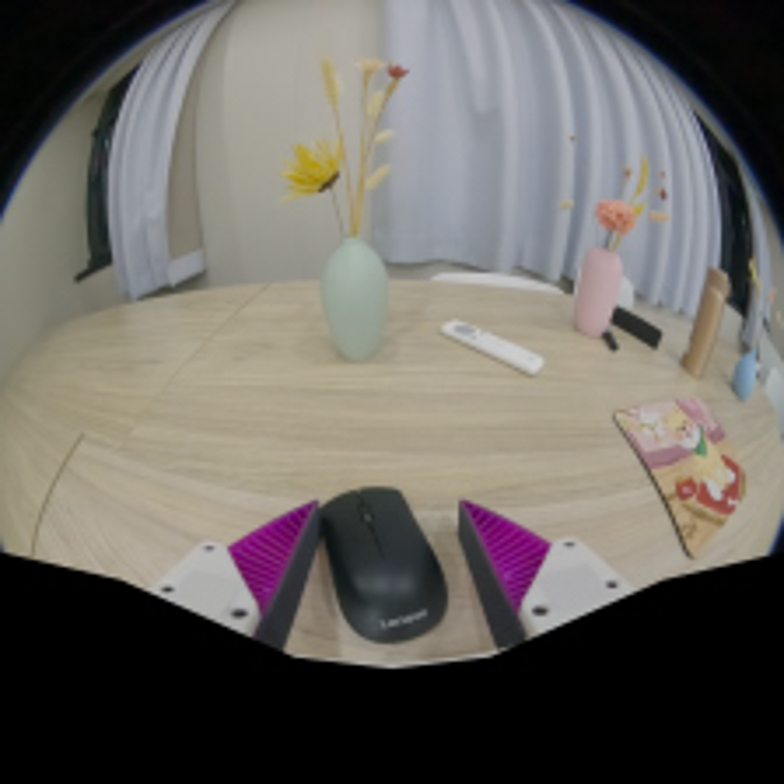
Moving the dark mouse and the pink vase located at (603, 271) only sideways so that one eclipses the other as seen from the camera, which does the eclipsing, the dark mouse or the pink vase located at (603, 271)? The dark mouse
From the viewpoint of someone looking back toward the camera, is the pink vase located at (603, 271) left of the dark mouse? Yes
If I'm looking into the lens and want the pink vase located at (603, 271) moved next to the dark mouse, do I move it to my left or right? Right
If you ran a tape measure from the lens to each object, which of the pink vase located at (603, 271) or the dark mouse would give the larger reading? The pink vase
